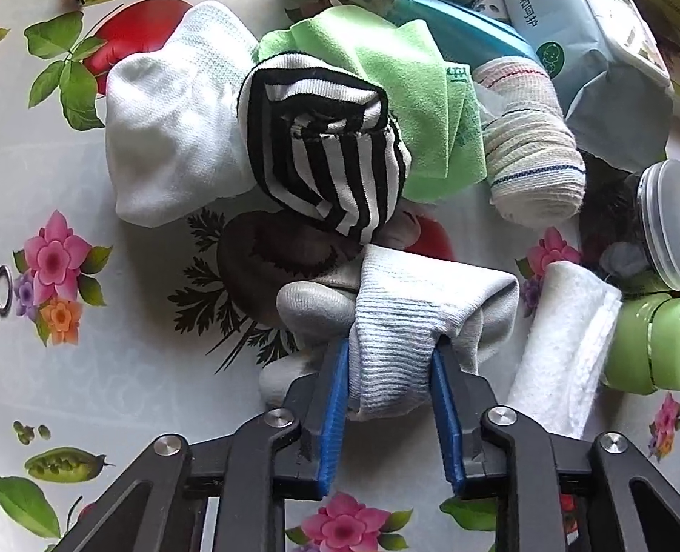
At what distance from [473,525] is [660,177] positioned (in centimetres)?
19.9

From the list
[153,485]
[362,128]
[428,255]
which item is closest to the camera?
[153,485]

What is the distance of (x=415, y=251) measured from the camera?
160 mm

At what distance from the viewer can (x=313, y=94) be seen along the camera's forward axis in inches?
3.91

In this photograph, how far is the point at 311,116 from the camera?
0.103 metres

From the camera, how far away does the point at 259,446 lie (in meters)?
0.073

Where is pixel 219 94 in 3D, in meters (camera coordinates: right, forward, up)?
(-0.043, 0.112, 0.061)

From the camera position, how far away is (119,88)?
0.103 metres

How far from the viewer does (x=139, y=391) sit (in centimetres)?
13.4

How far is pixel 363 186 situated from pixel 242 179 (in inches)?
1.60

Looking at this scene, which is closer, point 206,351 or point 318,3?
point 206,351

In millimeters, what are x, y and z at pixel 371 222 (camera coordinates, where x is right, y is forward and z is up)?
(11, 134, 19)

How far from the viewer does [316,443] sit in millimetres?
76

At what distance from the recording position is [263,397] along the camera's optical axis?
0.140 meters

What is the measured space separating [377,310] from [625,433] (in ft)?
0.678

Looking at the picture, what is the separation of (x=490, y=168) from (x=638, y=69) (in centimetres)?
11.1

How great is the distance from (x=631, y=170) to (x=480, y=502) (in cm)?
20.5

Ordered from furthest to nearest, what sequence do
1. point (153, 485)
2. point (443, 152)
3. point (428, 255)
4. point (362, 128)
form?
point (428, 255) > point (443, 152) > point (362, 128) > point (153, 485)

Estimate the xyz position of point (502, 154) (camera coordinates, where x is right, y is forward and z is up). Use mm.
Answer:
(69, 142, 52)

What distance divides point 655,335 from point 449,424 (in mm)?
135

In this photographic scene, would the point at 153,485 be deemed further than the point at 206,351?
No

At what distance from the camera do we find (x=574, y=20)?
134 millimetres
